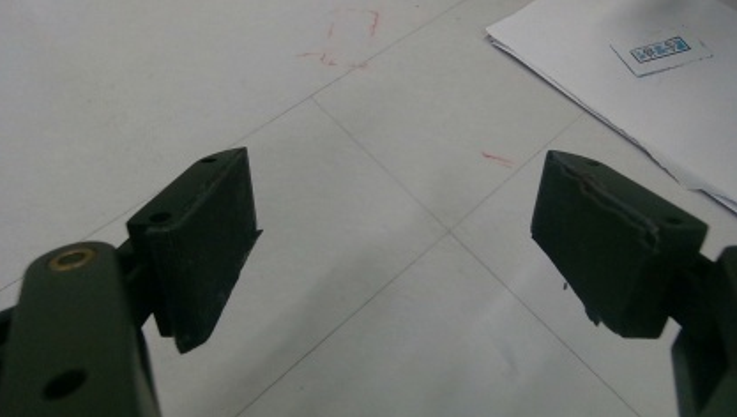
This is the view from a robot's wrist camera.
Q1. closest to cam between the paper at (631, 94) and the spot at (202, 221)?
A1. The spot at (202, 221), I think.

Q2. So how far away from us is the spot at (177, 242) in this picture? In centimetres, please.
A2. 6.9 cm from the camera.

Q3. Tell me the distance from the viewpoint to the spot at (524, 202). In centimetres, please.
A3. Estimated at 15.5 cm.

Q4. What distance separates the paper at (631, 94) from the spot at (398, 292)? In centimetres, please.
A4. I get 14.5 cm.

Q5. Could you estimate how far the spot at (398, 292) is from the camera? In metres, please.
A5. That's 0.139 m.

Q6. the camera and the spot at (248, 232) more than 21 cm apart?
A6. No.

